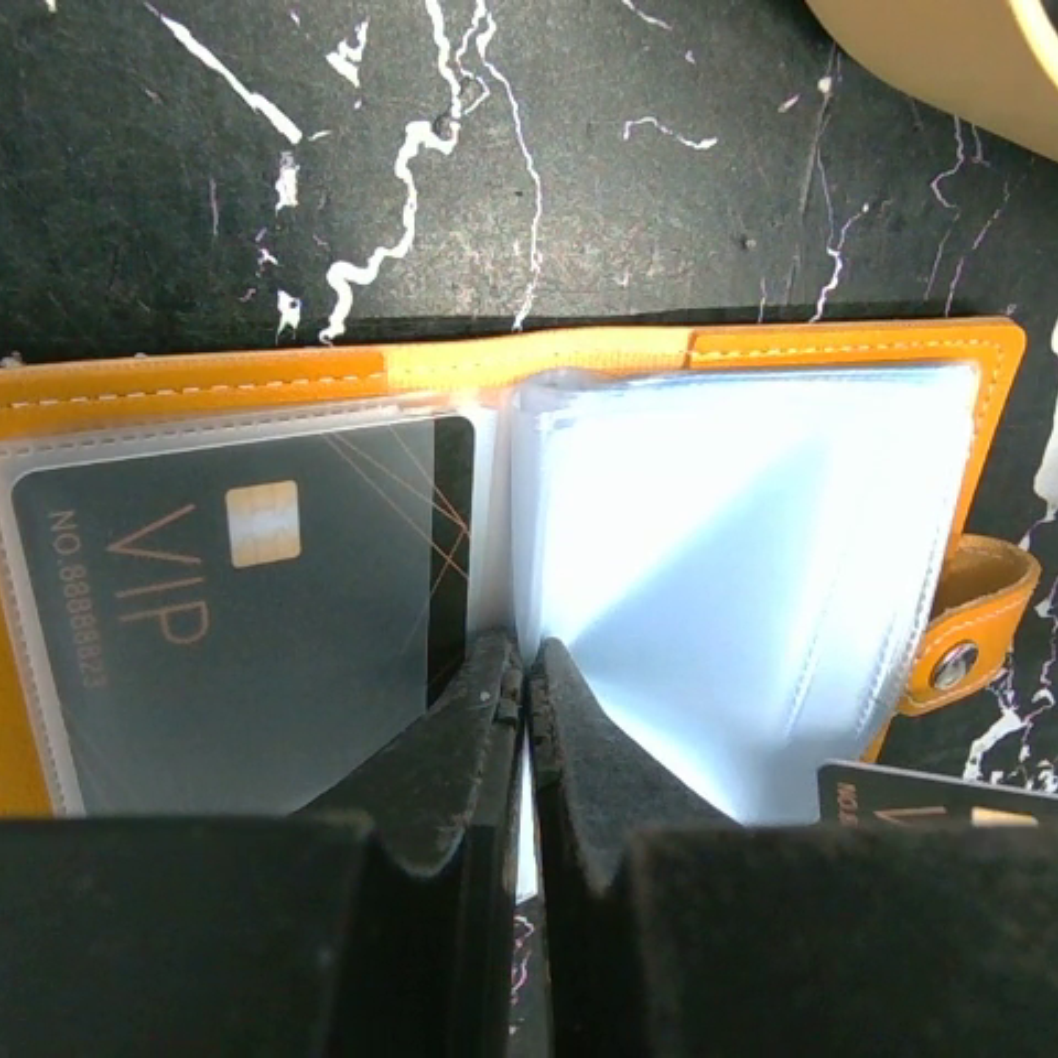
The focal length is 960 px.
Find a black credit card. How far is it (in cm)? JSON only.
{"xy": [247, 567], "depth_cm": 12.2}
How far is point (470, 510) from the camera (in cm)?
13.2
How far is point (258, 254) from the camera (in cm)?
11.1
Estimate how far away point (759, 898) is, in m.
0.032
